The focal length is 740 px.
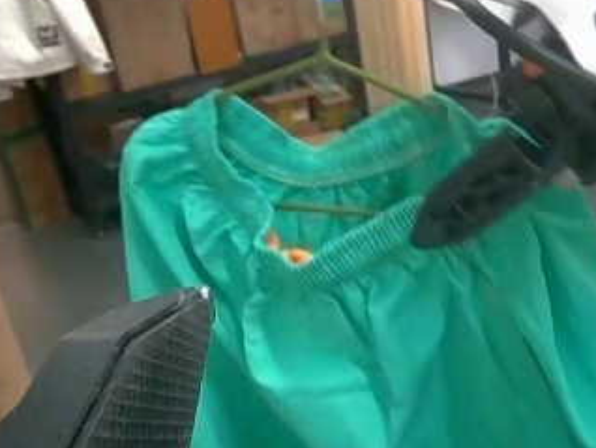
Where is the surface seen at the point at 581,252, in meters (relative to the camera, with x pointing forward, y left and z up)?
(0.320, -0.128, -0.013)

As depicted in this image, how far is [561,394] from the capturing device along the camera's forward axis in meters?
0.319

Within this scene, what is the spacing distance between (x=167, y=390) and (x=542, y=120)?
0.235 meters

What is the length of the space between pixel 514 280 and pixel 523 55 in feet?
0.340

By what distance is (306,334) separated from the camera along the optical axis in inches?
14.47

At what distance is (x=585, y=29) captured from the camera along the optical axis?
269 millimetres

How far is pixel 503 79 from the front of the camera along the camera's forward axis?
0.298 m

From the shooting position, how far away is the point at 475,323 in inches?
13.39

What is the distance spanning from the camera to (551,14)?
273 mm

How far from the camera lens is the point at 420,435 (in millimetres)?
360

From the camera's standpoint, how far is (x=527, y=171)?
0.963ft

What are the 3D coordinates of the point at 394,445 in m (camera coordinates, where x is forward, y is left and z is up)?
(0.356, -0.047, -0.108)

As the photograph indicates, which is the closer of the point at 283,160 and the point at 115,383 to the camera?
the point at 115,383

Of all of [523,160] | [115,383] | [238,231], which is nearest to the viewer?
[115,383]

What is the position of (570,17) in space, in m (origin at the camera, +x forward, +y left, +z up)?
(0.271, -0.103, 0.079)

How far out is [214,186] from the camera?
0.389 metres

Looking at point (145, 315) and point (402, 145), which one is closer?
point (145, 315)

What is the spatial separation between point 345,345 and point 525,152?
0.438 feet

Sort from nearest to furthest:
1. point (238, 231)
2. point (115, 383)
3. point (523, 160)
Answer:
1. point (115, 383)
2. point (523, 160)
3. point (238, 231)

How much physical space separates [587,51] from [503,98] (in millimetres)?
46

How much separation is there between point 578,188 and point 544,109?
4.6cm

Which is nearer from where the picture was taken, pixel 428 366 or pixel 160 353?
pixel 160 353

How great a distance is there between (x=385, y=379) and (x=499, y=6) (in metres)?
0.181
